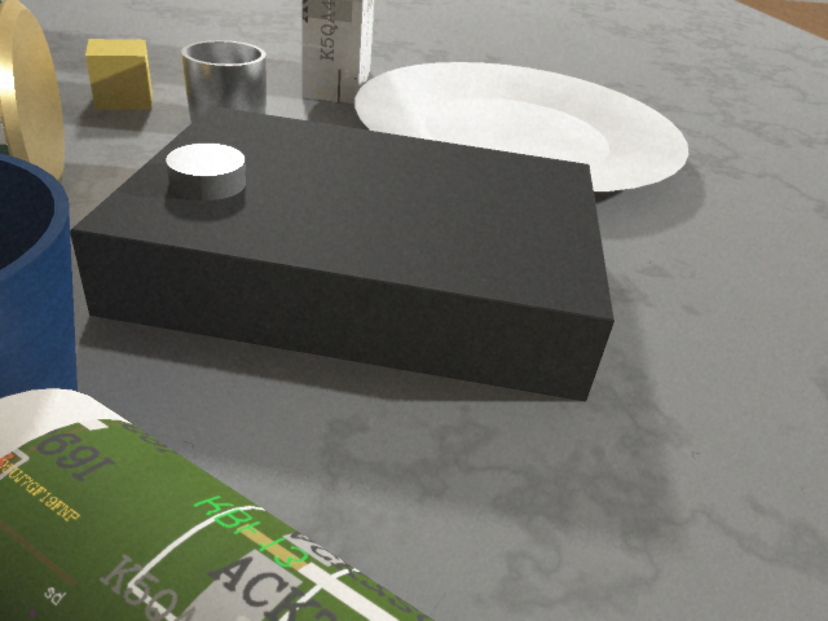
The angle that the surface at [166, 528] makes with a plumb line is 78°.
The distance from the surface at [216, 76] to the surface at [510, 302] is 23.4 cm.
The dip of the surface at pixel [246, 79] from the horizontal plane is 89°.
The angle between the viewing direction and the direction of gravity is 53°.
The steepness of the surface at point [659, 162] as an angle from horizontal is 11°.
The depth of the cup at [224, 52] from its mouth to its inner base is 3.7 cm.
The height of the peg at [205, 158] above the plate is 1.0 cm.
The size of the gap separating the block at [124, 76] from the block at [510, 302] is 9.7 cm.
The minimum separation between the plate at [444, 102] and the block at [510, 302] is 1.0 cm.
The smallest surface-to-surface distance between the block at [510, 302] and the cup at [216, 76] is 4.5 cm.
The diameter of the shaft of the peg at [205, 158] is 2.9 cm.
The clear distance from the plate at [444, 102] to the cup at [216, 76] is 5.2 cm.
